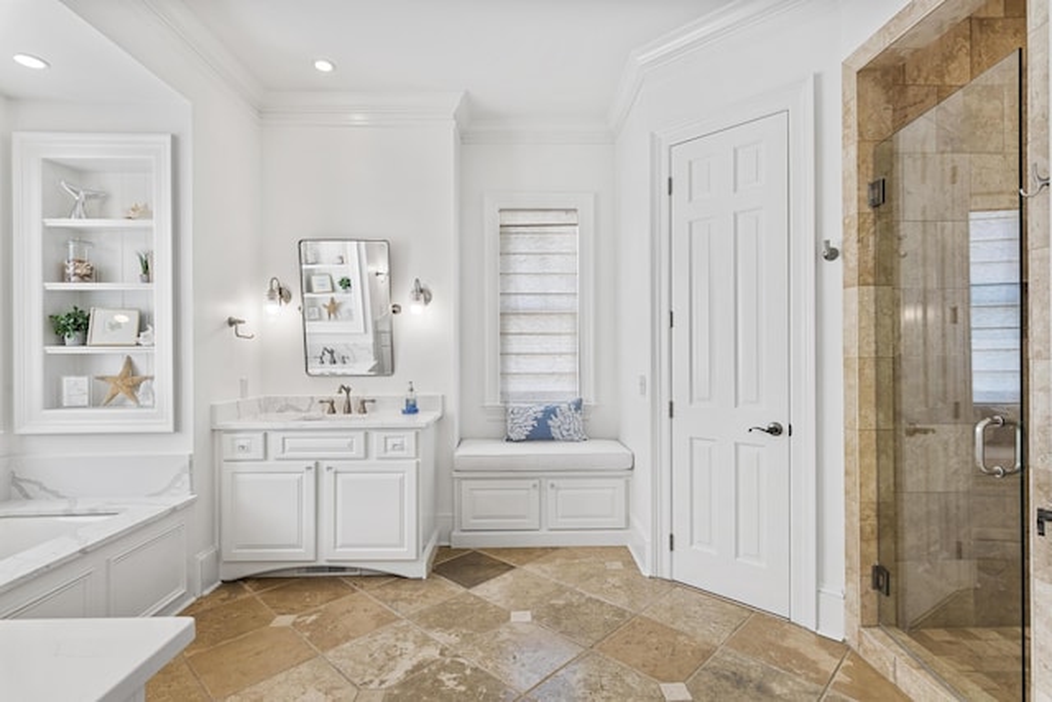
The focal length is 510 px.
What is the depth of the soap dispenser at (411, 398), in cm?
344.9
